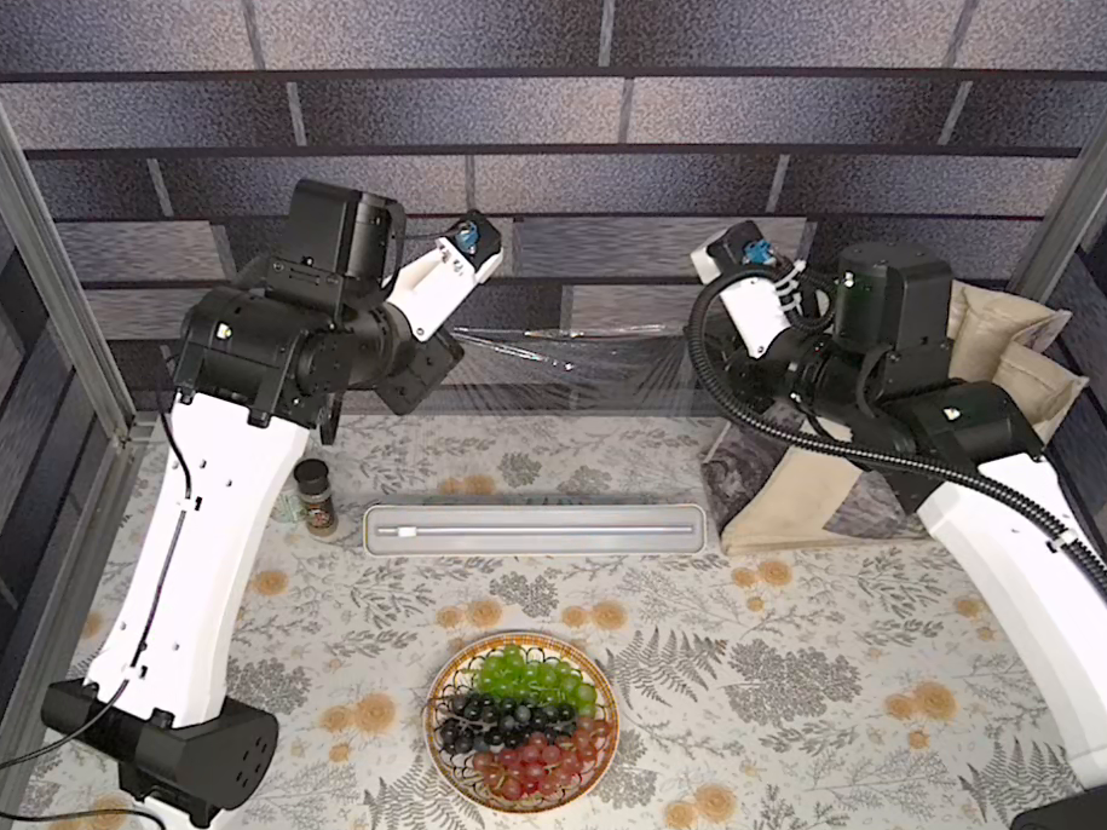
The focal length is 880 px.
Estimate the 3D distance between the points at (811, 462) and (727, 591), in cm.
18.7
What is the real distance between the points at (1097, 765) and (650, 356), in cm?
83.3
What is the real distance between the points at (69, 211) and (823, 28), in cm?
85.3
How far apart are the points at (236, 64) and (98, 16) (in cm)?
13.3
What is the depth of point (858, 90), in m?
0.933
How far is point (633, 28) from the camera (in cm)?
88.5
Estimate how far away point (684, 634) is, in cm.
101.5
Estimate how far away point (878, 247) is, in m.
0.582
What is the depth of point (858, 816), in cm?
88.3
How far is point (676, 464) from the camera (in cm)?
117.9
